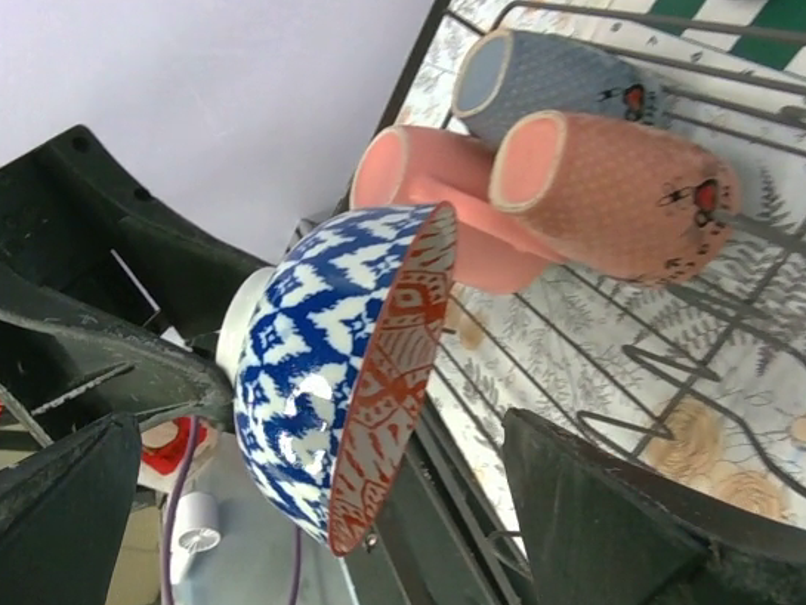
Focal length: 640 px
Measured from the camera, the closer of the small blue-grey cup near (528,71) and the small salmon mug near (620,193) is the small salmon mug.
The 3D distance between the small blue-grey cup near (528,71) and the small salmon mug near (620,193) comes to 7.9cm.
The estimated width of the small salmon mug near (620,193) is 5.9cm.
